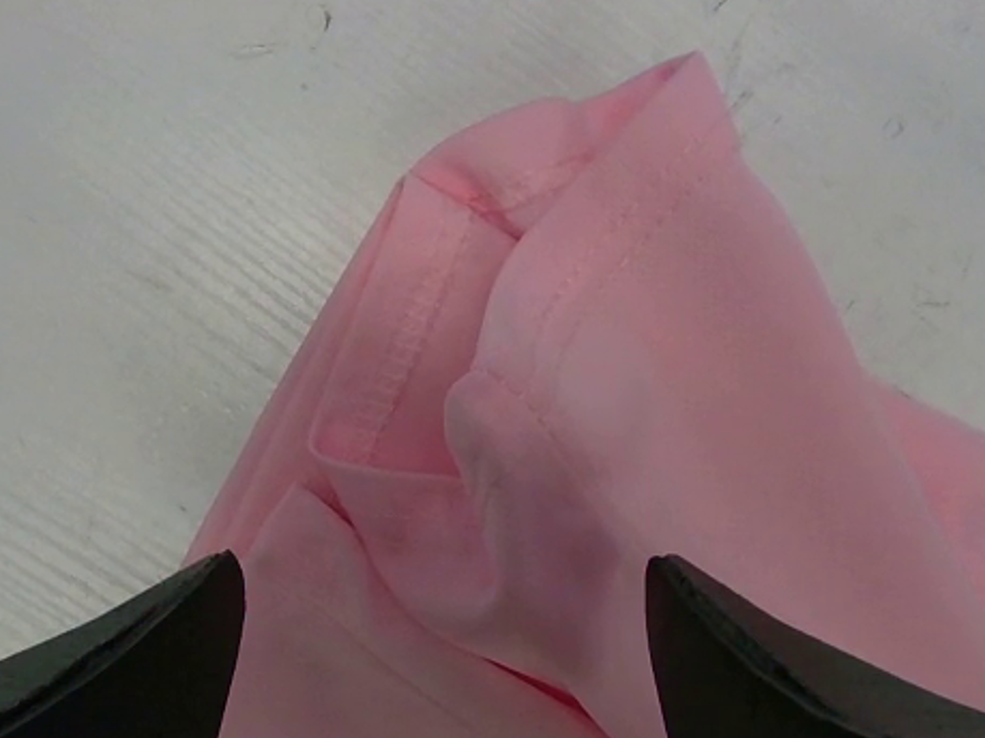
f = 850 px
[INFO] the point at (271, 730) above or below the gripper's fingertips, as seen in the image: below
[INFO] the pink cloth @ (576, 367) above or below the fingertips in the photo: above
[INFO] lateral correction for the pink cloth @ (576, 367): 1.0 inches right
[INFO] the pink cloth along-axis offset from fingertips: 2.1 inches
